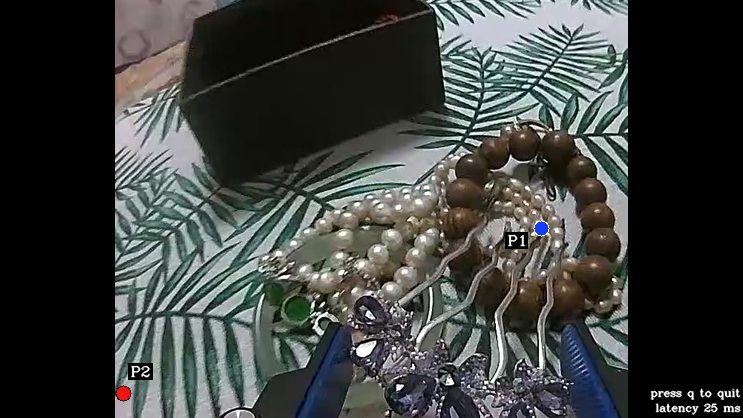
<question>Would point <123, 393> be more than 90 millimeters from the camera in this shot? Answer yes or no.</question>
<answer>yes</answer>
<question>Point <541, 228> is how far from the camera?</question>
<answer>170 millimeters</answer>
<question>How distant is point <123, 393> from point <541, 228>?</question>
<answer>188 millimeters</answer>
